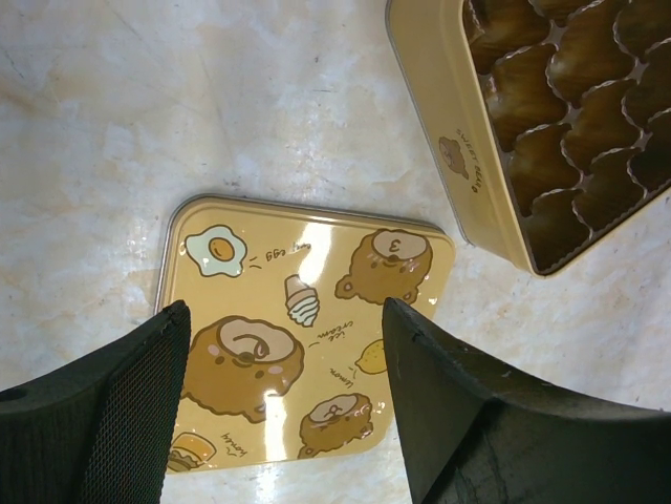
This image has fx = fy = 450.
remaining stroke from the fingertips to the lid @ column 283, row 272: 7.8 centimetres
